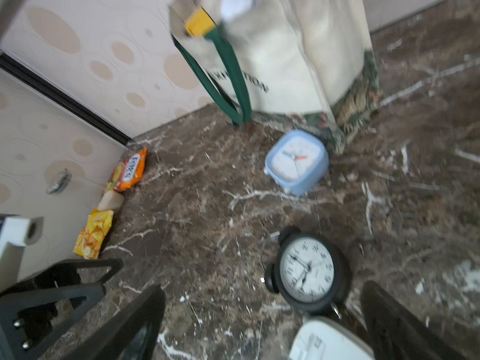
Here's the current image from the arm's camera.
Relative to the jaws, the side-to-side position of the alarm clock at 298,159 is 5.7cm right.
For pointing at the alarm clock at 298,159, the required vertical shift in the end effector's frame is down.
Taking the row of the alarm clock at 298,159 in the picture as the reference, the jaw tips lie below it.
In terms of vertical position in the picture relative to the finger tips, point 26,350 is further down.
